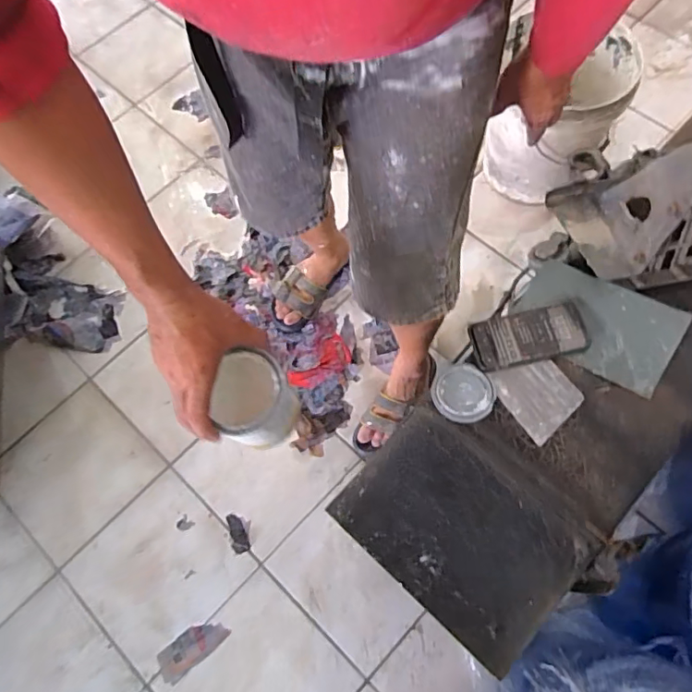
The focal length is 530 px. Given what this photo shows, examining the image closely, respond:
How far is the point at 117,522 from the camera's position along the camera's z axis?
111.2 centimetres

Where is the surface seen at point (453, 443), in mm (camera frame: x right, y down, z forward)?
(154, 139, 737)

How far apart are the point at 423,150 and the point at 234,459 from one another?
0.83m

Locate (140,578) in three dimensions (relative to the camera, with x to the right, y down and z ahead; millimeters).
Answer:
(-414, 472, 1055)

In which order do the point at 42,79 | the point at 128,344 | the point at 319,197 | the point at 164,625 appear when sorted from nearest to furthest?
the point at 42,79
the point at 319,197
the point at 164,625
the point at 128,344

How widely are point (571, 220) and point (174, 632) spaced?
40.86 inches

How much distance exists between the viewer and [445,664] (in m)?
0.94

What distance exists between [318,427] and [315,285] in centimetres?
32.8

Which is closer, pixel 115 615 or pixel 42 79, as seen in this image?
pixel 42 79

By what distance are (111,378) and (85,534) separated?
348mm

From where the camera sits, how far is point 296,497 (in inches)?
43.60

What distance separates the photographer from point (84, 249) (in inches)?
54.02

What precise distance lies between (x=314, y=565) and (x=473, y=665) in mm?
348

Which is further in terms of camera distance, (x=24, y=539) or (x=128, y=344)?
(x=128, y=344)

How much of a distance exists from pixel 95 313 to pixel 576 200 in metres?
1.10

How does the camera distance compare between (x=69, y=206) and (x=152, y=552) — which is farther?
(x=152, y=552)

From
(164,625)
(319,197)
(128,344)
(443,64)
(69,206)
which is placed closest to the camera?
(69,206)

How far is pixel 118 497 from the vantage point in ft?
3.72

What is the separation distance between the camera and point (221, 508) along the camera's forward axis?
110.1 centimetres

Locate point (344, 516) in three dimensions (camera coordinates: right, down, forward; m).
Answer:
(-0.002, 0.237, 0.713)

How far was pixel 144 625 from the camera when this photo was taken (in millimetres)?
1008

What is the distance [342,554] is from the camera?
104.0cm

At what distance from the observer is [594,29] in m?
0.47
